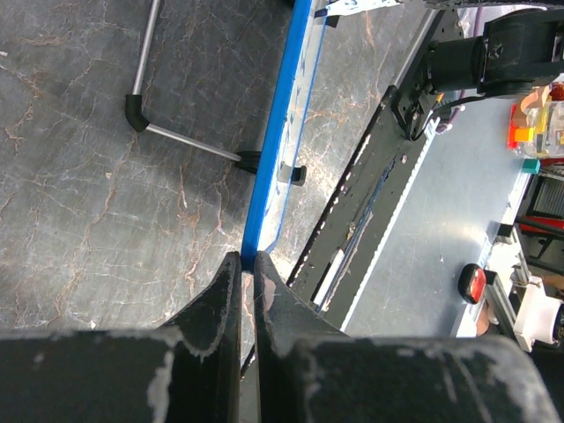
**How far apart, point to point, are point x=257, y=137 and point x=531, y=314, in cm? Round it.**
95 centimeters

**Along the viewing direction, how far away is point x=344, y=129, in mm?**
424 millimeters

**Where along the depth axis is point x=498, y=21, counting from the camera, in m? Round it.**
0.43 meters

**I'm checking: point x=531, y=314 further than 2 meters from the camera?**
No

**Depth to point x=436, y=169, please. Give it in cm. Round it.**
60 centimeters

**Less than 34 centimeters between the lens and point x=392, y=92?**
No

